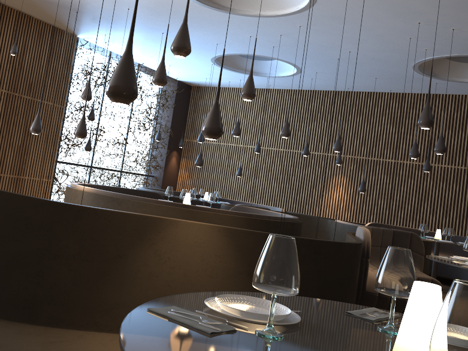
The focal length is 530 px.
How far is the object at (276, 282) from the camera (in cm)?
160.7
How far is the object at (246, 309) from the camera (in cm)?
182.6
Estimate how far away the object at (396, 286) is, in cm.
190.4
